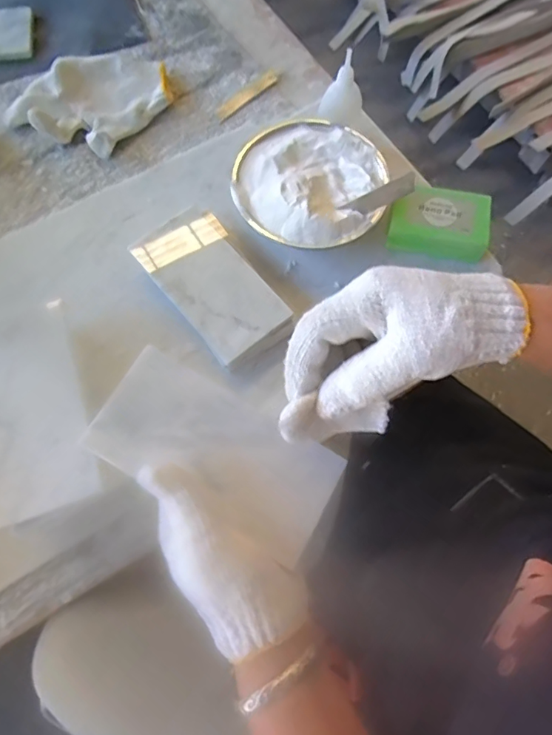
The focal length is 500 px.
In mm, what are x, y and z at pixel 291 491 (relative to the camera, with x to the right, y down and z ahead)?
(10, 78, 313)

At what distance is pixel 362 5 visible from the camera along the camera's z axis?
1537 millimetres

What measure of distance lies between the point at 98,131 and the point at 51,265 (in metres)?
0.155

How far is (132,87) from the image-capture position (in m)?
0.562

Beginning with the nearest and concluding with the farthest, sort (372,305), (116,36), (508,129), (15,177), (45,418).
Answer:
(372,305), (45,418), (15,177), (116,36), (508,129)

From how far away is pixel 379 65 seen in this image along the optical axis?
1.699 meters

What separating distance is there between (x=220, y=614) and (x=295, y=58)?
0.611 metres

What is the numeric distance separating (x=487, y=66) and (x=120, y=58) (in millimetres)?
1474

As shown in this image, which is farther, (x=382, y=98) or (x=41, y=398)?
(x=382, y=98)

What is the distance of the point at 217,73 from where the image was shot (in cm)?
58.7

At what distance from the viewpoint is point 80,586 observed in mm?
405

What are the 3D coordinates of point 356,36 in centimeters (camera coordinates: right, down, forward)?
(26.7, -110.3, 165.7)

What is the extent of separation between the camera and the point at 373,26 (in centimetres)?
160.5

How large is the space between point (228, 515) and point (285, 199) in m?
0.292

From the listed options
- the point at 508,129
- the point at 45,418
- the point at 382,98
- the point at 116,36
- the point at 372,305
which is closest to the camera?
the point at 372,305

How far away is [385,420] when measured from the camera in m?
0.303

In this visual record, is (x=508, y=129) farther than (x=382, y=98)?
No

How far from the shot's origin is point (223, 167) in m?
0.515

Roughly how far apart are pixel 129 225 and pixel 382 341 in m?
0.333

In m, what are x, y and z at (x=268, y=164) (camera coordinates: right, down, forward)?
(-0.007, -0.196, 0.480)

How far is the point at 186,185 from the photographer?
51.2cm

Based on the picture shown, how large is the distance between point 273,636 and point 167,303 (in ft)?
0.936

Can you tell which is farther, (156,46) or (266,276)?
(156,46)
